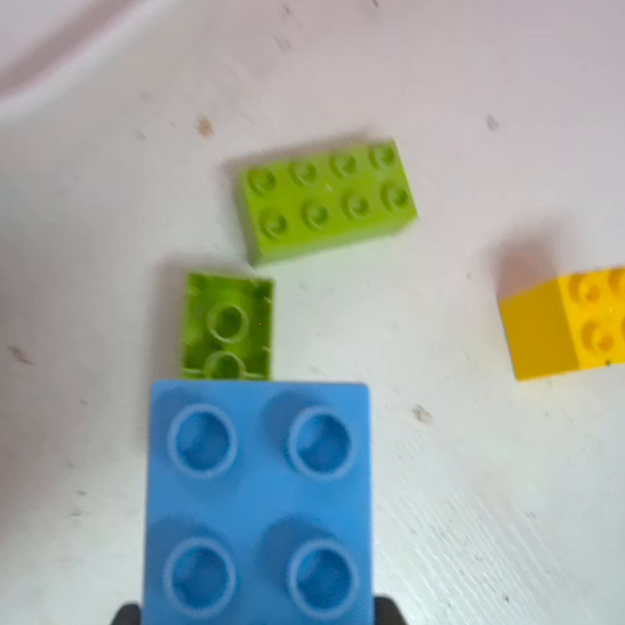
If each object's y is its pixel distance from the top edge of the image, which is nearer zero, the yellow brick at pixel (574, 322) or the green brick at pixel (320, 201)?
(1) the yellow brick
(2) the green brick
2
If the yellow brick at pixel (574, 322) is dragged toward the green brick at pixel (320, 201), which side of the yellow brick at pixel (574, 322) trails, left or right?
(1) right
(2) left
1
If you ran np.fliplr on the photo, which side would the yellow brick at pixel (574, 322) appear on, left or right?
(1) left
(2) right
1
